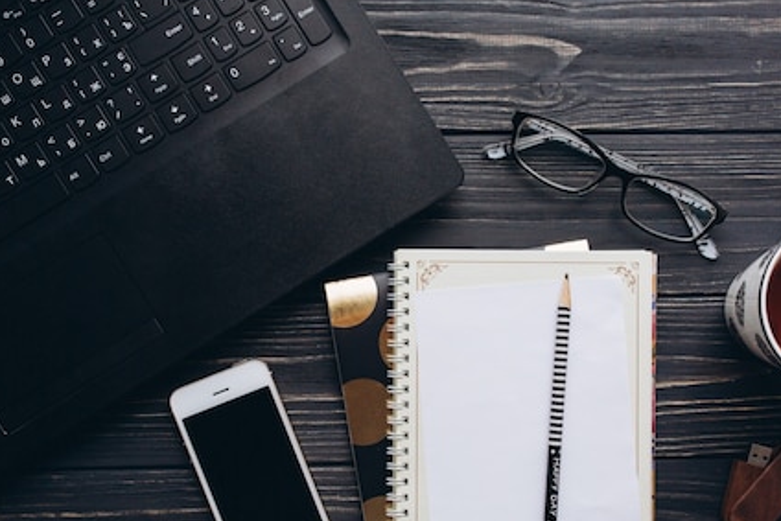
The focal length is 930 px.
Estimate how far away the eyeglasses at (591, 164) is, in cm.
64.2
